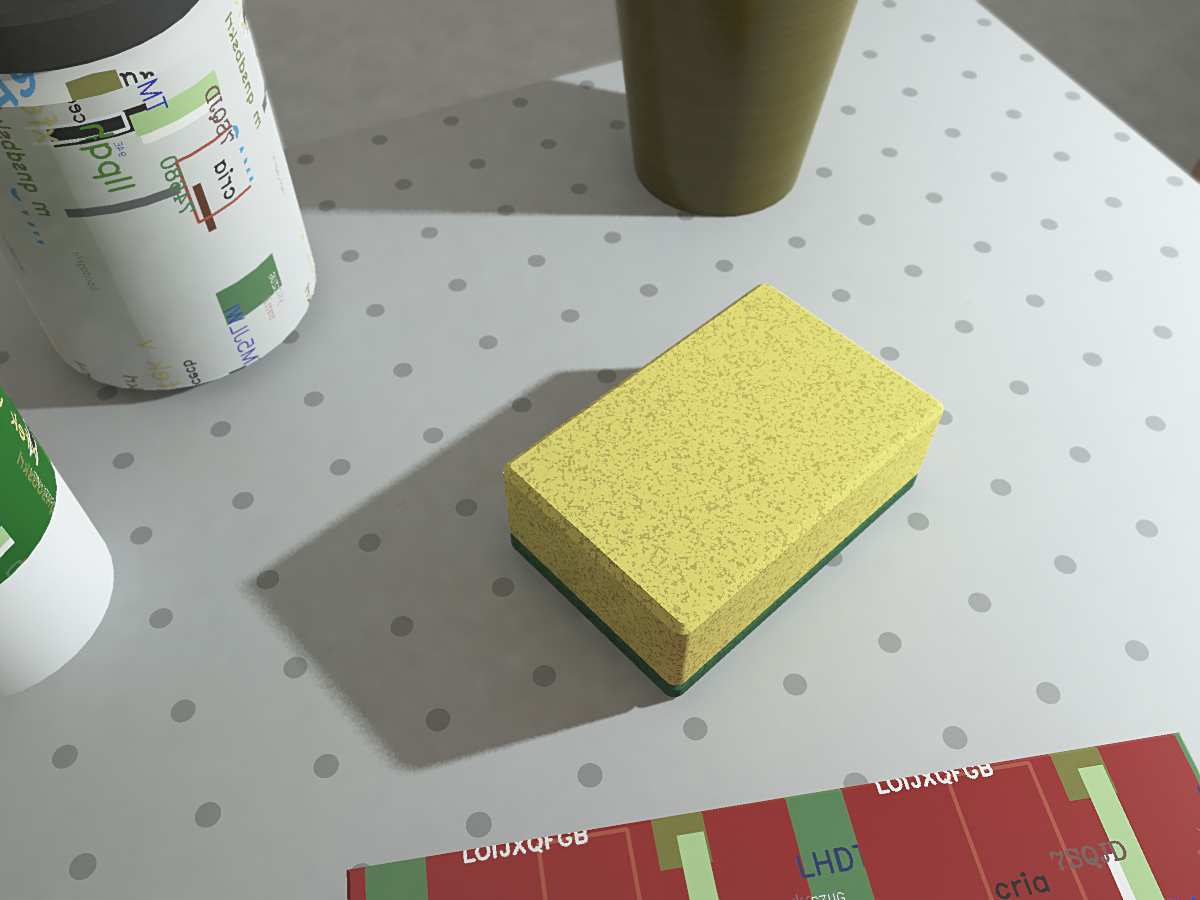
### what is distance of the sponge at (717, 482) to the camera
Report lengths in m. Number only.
0.274

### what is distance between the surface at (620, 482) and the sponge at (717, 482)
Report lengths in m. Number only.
0.024

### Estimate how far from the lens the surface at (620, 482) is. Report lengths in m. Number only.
0.274

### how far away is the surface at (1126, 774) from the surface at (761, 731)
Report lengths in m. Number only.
0.083

